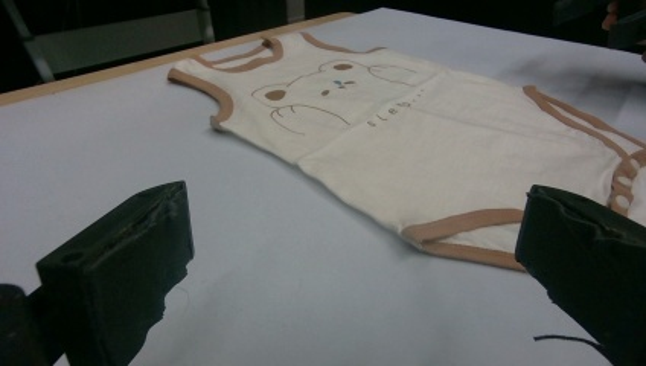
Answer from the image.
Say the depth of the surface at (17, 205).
0.210 metres or so.

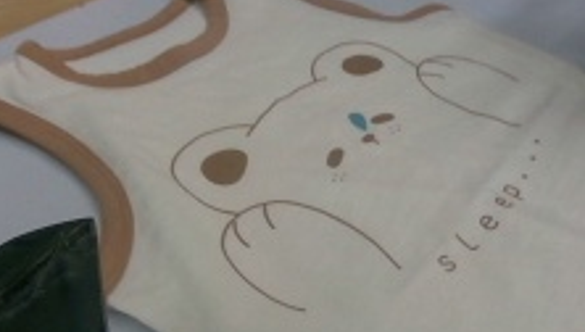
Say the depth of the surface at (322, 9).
0.377 metres or so.

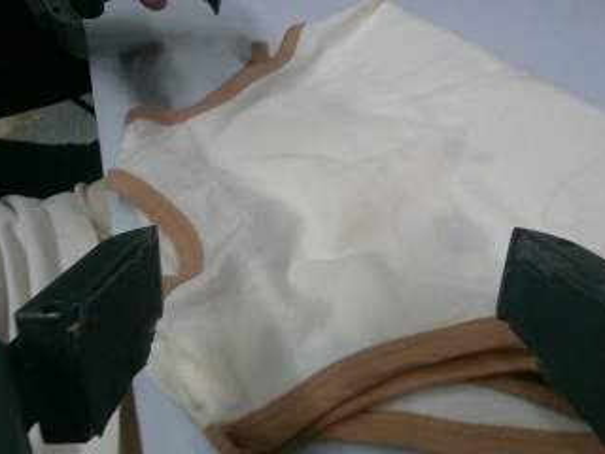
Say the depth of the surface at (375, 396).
0.133 metres or so.

